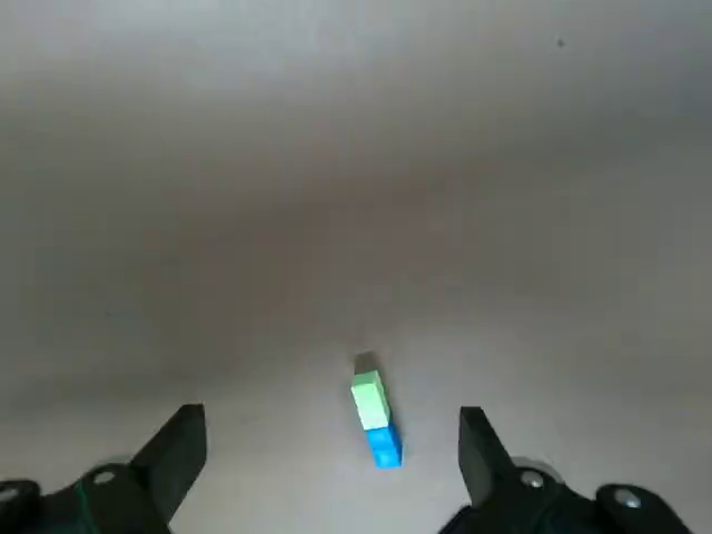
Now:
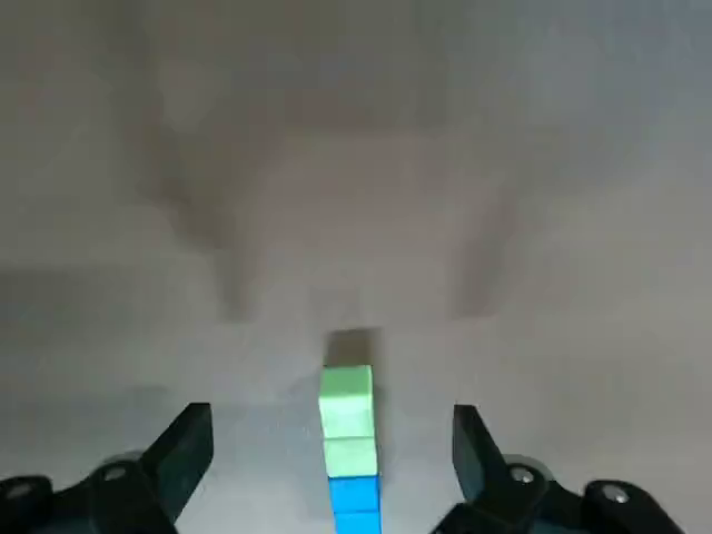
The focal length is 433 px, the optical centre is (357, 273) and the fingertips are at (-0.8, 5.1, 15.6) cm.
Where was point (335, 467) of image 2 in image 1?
[367, 424]
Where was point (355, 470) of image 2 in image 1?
[379, 424]
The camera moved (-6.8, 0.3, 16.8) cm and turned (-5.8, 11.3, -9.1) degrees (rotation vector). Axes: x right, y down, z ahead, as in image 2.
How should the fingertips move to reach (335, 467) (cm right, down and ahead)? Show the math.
In image 1: (367, 424)
Lens distortion: small
Without the rotation = (367, 424) rotated by (5.8, -11.3, 9.1) degrees = (262, 372)
Shift in y = 372 - 467 = -95 px
Pixels from centre = 372 - 273 = 99 px
Depth = (focal length * move down - pixels from centre * move ahead) / shift = (433 * 0.3 - 99 * 16.8) / (-95) = (129.9 - 1663.2) / (-95) = -1533.3 / (-95) = 16.1 cm
Right of the camera = (x - centre x) * depth / focal length = (335 - 357) * 16.1 / 433 = -0.8 cm
Down from the camera = (y - centre y) * depth / focal length = (467 - 273) * 16.1 / 433 = 7.2 cm
From the fingertips = (right, down, depth) - fingertips = (-0.8, 7.2, 16.1) - (-0.8, 5.1, 15.6) = (0.0, 2.1, 0.5) cm
If I closed now, would that point be between the fingertips? no
